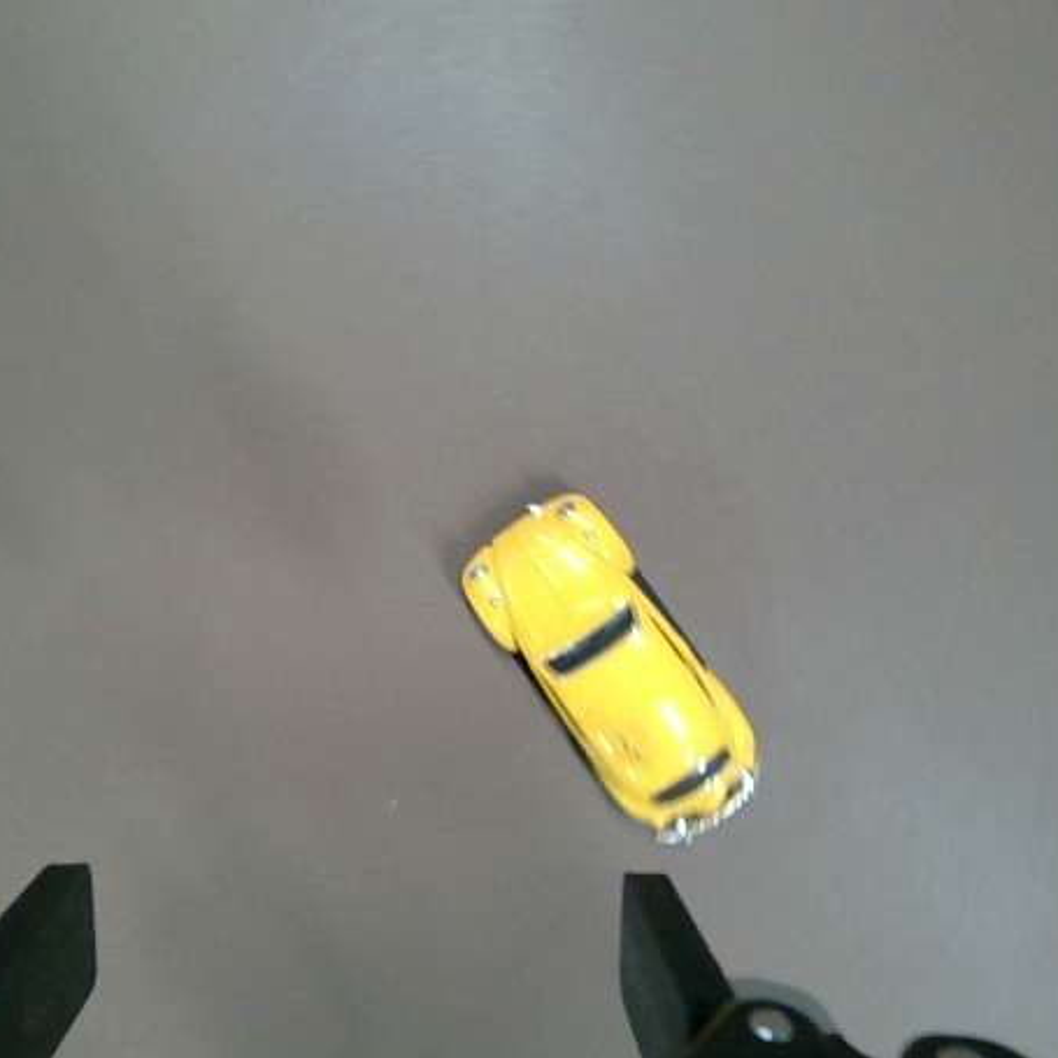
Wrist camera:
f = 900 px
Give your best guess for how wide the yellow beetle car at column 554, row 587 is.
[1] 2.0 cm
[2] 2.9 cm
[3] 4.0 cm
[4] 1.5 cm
[3]

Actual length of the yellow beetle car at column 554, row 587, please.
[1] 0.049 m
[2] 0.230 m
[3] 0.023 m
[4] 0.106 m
[4]

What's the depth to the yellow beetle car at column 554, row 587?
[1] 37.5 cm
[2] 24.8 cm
[2]

